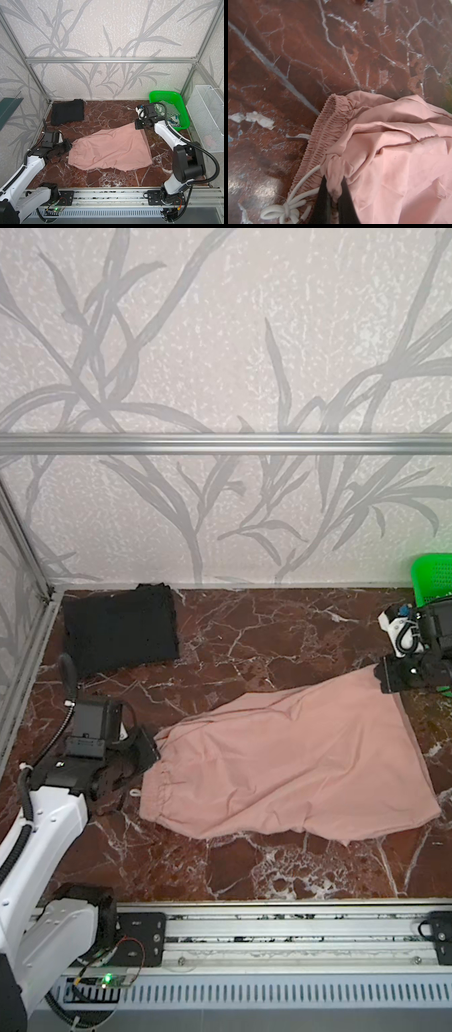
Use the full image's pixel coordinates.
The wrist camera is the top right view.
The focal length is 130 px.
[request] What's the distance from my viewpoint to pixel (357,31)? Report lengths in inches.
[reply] 8.6 in
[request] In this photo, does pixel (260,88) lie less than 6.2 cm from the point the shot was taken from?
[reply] nope
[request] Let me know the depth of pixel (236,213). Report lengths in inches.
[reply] 5.5 in
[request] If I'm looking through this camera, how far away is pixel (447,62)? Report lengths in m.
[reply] 0.360 m
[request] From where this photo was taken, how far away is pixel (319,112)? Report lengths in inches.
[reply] 7.3 in
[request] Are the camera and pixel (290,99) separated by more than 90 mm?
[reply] yep
